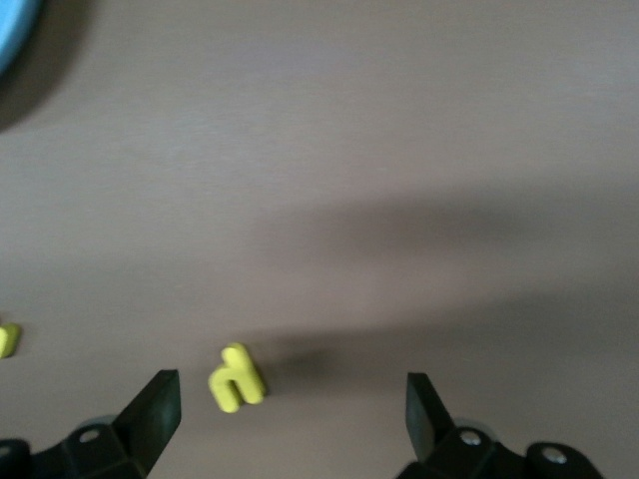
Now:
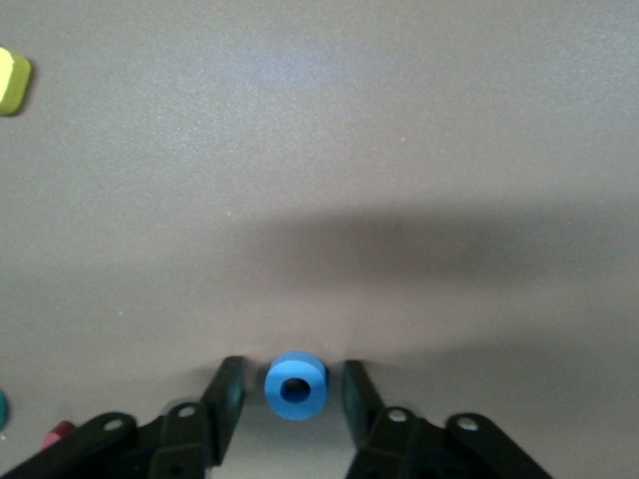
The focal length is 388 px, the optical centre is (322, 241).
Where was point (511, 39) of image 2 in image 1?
[321, 319]
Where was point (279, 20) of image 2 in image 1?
[171, 304]
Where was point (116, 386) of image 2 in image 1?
out of view
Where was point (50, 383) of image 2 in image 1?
out of view
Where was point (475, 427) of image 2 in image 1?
on the gripper
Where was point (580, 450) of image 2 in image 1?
out of view
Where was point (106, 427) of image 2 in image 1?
on the gripper
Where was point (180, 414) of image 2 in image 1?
on the gripper
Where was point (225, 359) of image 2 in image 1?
on the gripper
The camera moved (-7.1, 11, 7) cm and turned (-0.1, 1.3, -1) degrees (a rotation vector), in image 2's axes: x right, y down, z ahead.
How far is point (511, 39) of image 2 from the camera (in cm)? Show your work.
Same point in image 1: (321, 319)
Lens distortion: small
With the camera's turn undone = (321, 319) rotated by (0.1, -1.3, 1) degrees = (311, 318)
Shift in y = 318 - 39 = 279 px
Pixels from centre = 318 - 241 = 77 px
Depth = (focal length · move down - pixels from centre · move ahead) / shift = (388 · 11 - 77 · 7) / 279 = (4268 - 539) / 279 = 3729 / 279 = 13.4 cm
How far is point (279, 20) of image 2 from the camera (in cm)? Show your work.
Same point in image 1: (171, 304)
Lens distortion: small
With the camera's turn undone = (171, 304) rotated by (0.1, -1.3, 1) degrees = (160, 301)
Shift in y = 301 - 20 = 281 px
Pixels from centre = 301 - 241 = 60 px
Depth = (focal length · move down - pixels from centre · move ahead) / shift = (388 · 11 - 60 · 7) / 281 = (4268 - 420) / 281 = 3848 / 281 = 13.7 cm
